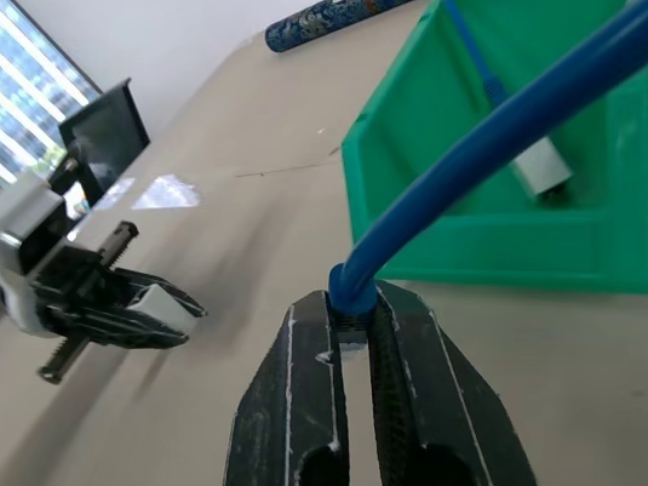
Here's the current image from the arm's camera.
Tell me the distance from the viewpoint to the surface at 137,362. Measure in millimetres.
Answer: Close to 322mm.
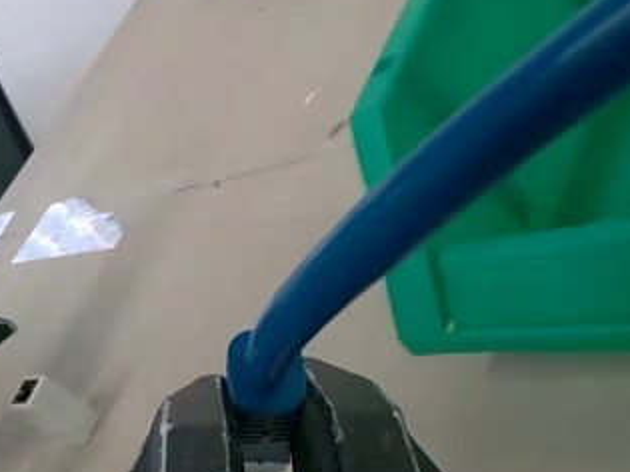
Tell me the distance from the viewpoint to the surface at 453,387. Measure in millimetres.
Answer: Close to 223mm.
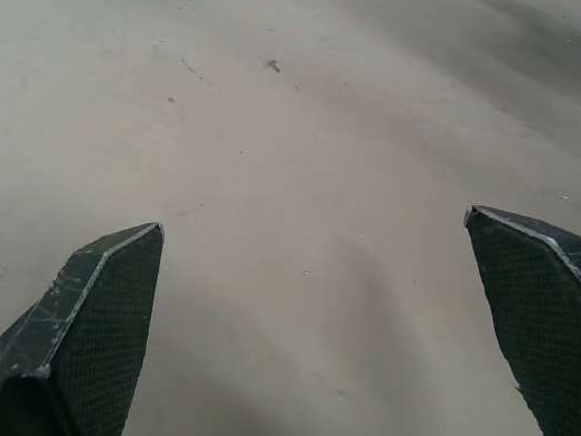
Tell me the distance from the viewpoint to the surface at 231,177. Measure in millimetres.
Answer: Close to 144mm.
